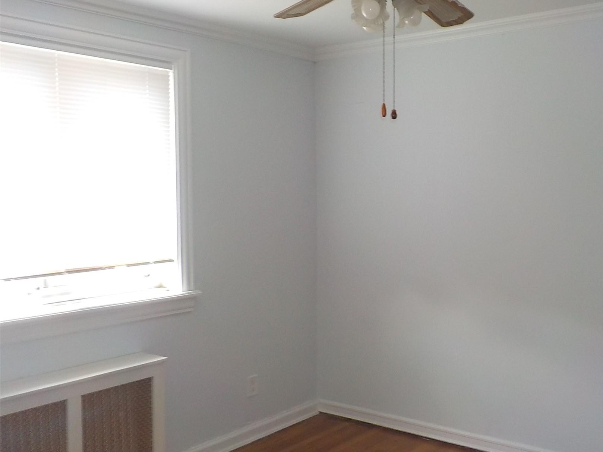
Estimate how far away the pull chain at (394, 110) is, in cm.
202.1
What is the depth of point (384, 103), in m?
2.014
